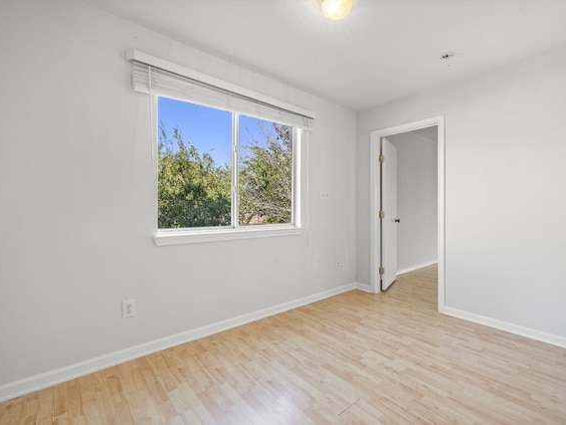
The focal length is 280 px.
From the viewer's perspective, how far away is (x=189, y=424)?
4.71 ft

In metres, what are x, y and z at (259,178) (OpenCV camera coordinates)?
(-0.25, -0.35, 2.94)

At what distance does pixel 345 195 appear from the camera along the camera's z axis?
366 centimetres

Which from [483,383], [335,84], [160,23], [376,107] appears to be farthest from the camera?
[376,107]

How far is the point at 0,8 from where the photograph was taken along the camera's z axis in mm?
1612

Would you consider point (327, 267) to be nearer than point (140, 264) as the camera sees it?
No

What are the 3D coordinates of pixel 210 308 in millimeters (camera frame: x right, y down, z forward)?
(-626, 828, 2445)

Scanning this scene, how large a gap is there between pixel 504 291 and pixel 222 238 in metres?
2.59

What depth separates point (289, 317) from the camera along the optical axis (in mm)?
2827

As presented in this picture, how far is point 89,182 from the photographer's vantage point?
1.87 metres

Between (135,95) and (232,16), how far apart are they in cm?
88

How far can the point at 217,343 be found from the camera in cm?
228

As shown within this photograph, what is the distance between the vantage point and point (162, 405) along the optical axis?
62.0 inches

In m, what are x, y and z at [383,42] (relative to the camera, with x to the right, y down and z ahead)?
(0.78, -1.32, 2.16)

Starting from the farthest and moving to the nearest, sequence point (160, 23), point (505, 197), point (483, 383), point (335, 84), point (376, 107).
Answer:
1. point (376, 107)
2. point (335, 84)
3. point (505, 197)
4. point (160, 23)
5. point (483, 383)

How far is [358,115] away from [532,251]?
2.43 metres

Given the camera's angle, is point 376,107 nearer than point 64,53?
No

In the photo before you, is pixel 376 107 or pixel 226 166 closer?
pixel 226 166

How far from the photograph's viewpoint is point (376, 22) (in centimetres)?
193

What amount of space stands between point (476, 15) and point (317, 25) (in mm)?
1051

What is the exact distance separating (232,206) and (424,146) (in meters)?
4.06

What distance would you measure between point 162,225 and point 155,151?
1.90 feet

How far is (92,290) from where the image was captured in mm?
1888
